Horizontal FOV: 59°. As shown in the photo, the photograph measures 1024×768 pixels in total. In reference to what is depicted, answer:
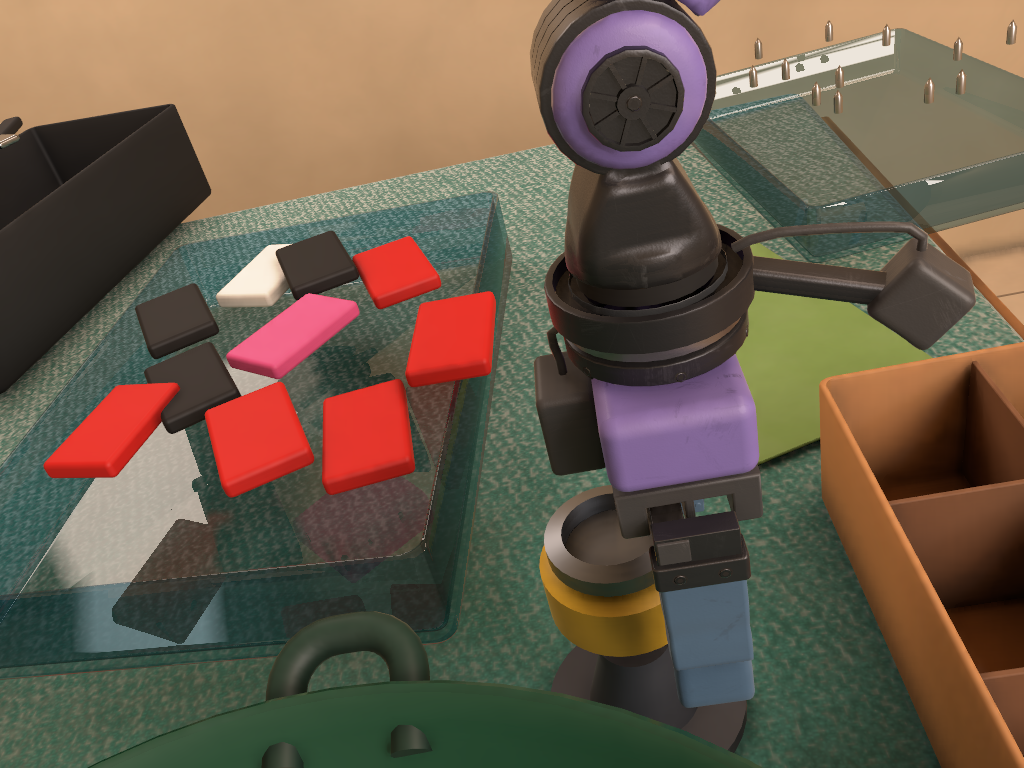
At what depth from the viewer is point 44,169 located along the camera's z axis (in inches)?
50.32

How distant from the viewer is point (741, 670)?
13.16 inches

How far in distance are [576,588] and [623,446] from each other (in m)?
0.116

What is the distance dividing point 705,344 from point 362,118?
1682 millimetres

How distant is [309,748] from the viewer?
13.30 inches

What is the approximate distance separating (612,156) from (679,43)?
0.034m

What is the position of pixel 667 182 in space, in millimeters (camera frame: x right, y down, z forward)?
(45, -59, 263)

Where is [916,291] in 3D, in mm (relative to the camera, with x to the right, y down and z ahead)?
(126, -29, 280)

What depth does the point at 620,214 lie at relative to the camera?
26.8 centimetres

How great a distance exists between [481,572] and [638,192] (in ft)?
1.160

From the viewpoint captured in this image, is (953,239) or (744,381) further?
(953,239)

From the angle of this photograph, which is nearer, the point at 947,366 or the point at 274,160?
the point at 947,366

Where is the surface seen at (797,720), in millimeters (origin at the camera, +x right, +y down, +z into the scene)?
(139, 164, 441)

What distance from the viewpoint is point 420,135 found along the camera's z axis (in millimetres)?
1864

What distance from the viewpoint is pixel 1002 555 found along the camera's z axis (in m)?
0.447

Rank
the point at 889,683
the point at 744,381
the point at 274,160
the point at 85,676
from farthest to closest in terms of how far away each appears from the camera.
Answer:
the point at 274,160 → the point at 85,676 → the point at 889,683 → the point at 744,381

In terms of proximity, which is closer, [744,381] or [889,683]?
[744,381]

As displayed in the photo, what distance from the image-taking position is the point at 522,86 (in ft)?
5.941

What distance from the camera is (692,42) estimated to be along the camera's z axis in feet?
0.793

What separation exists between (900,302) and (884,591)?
0.215 metres

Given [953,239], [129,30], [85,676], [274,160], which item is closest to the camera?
[85,676]

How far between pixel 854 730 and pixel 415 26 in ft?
5.262

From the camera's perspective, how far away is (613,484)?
11.74 inches
